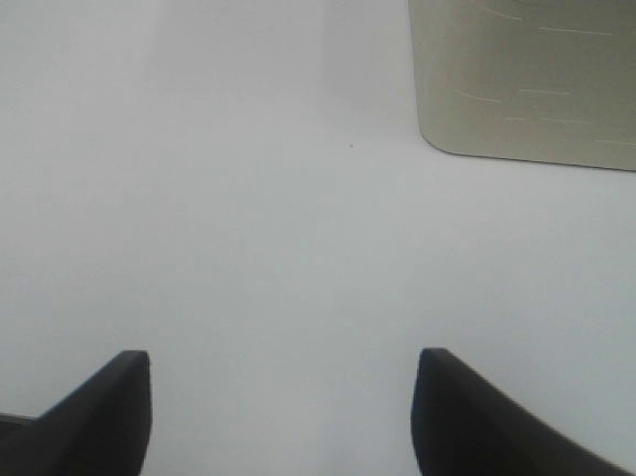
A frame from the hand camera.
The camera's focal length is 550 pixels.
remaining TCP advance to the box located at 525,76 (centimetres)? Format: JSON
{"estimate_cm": 29.4}

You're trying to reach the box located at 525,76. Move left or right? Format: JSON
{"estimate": "right"}

